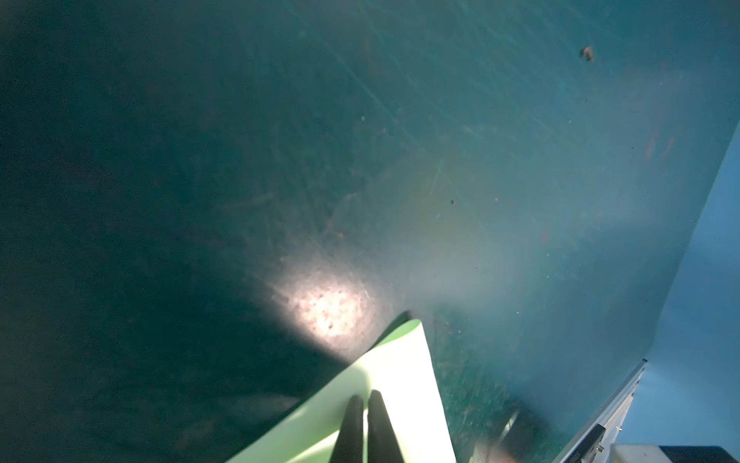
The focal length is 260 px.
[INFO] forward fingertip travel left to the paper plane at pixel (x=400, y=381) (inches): 0.3
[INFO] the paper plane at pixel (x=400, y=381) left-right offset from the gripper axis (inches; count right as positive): +0.6
